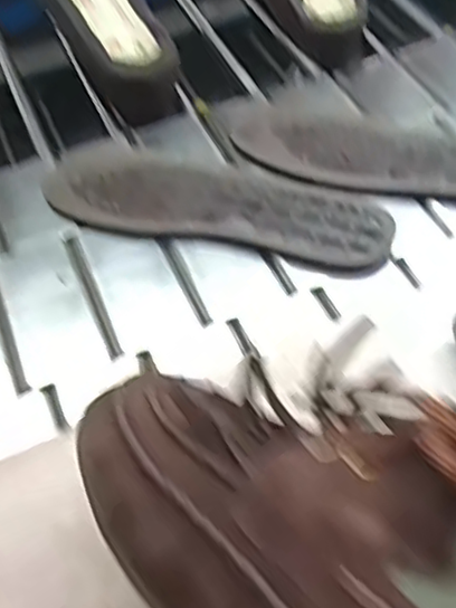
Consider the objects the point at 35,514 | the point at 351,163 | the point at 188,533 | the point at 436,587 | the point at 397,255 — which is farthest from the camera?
the point at 351,163

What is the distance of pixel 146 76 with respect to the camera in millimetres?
630

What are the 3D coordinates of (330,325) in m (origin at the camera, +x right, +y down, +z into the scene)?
(0.069, 0.015, 0.501)

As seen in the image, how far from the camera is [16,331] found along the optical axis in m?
0.510

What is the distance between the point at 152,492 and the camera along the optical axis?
23.7cm

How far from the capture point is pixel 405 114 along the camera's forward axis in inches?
25.42

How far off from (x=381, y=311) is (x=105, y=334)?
18.8 cm

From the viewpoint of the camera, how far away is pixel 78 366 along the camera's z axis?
19.21 inches

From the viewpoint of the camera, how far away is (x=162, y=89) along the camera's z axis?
64.0cm

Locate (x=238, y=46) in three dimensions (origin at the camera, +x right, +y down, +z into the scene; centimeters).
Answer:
(1.6, -37.4, 111.5)

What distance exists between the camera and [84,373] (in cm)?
48.4

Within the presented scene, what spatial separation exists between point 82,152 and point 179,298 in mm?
184

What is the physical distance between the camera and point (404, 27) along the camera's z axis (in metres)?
0.730

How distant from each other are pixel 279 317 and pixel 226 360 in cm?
5.3

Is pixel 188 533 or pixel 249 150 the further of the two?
pixel 249 150

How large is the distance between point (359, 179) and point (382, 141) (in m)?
0.049

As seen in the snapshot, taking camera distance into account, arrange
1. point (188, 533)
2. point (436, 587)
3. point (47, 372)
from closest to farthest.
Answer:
point (436, 587)
point (188, 533)
point (47, 372)

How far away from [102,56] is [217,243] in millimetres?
211

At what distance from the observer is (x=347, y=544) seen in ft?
0.679

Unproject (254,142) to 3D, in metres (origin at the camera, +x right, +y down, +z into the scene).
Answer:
(0.021, -0.131, 0.616)

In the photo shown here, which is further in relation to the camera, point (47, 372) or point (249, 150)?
point (249, 150)

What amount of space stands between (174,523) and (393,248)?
35.5cm

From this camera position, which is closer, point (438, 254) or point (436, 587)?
point (436, 587)
